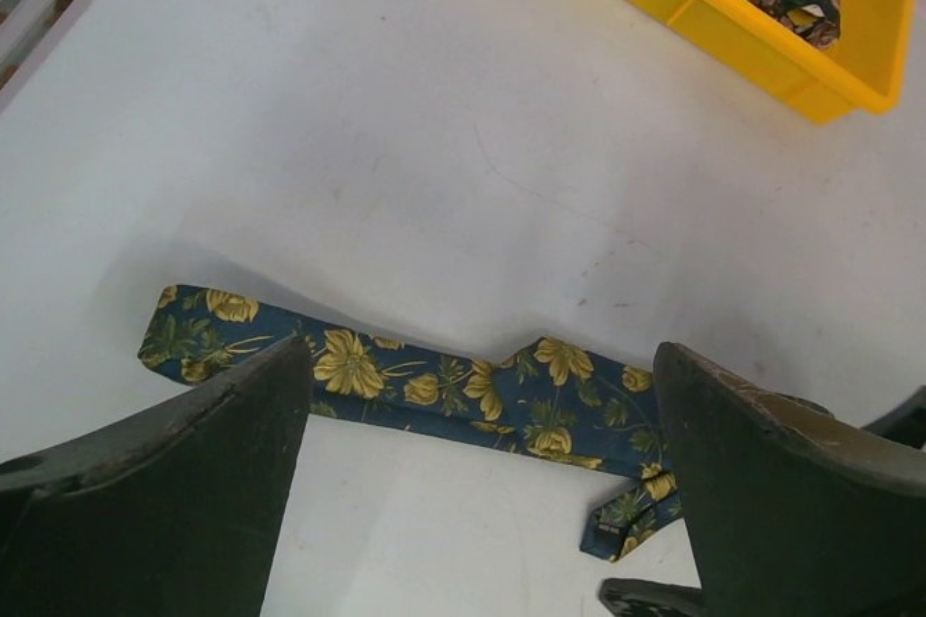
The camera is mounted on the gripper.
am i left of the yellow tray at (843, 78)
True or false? true
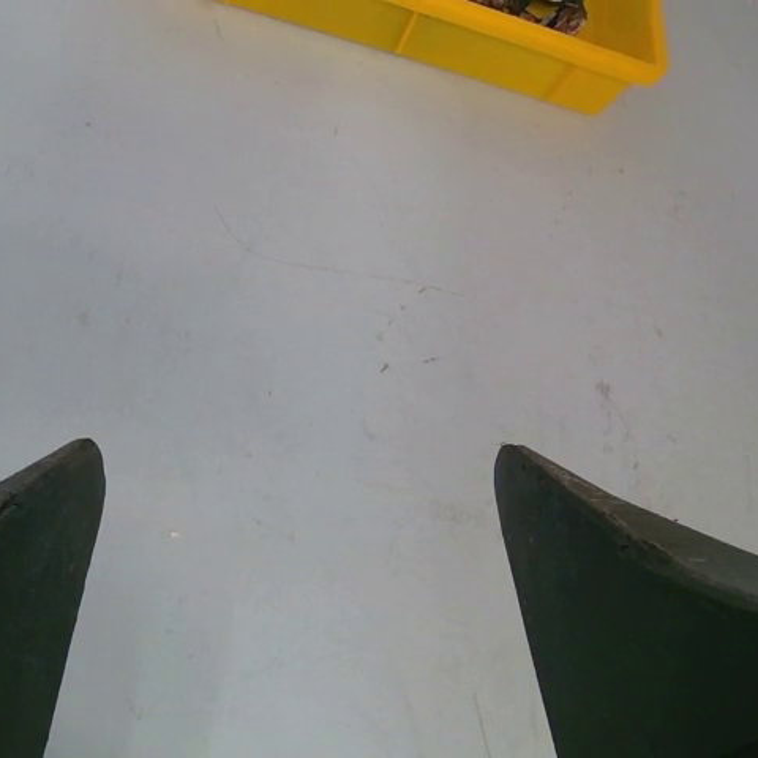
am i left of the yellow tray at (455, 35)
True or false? true
